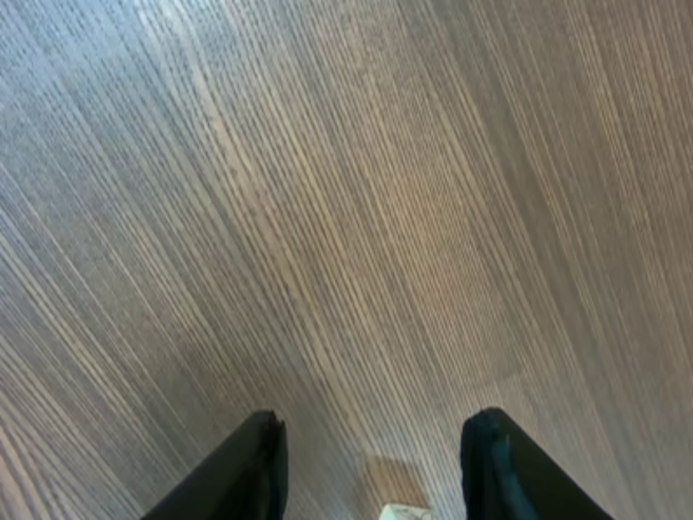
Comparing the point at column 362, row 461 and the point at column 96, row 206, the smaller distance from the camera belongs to the point at column 96, row 206.
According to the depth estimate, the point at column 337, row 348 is 27.4 centimeters from the camera.
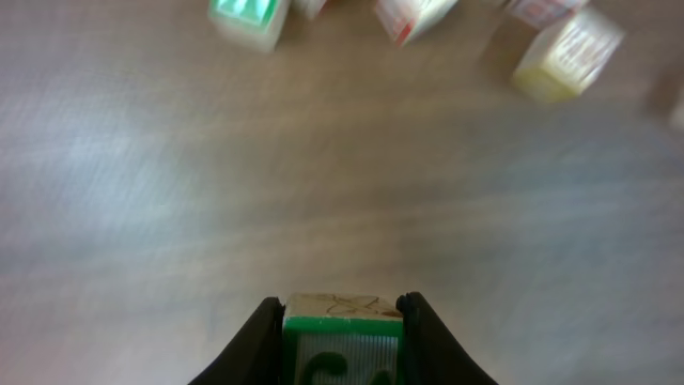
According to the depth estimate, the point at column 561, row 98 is 20.1 centimeters from the camera.
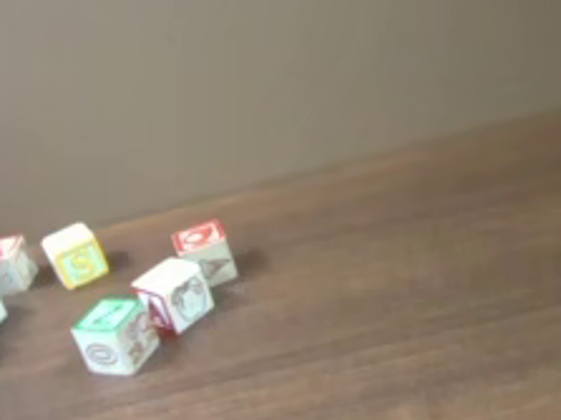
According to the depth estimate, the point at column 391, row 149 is 62.6 centimeters from the camera.
